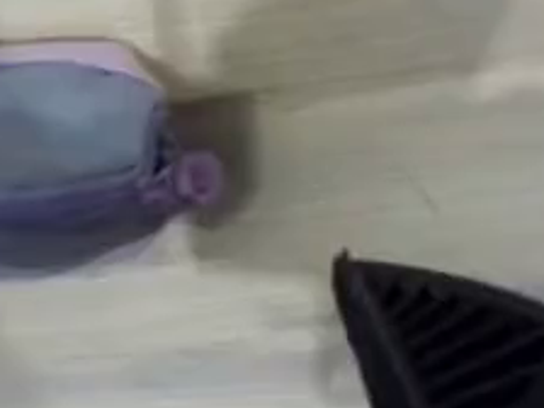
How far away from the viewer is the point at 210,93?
1.113ft

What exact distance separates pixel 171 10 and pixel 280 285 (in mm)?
116

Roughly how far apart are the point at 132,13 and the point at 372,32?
89mm

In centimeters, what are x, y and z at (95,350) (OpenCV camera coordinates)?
(-7.4, 6.2, 36.7)

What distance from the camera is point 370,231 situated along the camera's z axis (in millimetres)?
354

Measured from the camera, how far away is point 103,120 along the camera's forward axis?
28.1 centimetres

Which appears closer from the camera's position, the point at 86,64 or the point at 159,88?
the point at 86,64

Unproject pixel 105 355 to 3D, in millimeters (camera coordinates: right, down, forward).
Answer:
(-70, 64, 367)

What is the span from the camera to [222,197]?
35.0cm

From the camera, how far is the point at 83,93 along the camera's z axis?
0.949 ft

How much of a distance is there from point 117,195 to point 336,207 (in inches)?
4.24

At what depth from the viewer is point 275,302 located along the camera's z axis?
0.361 metres

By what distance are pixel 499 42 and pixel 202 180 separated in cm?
11.8

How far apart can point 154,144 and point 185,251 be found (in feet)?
0.254

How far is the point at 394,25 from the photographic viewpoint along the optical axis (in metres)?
0.333

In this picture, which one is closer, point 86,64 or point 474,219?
point 86,64

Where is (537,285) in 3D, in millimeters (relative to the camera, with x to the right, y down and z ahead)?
(99, 31, 359)

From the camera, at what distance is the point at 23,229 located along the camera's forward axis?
26.1 cm

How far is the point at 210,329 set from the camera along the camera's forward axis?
364 mm
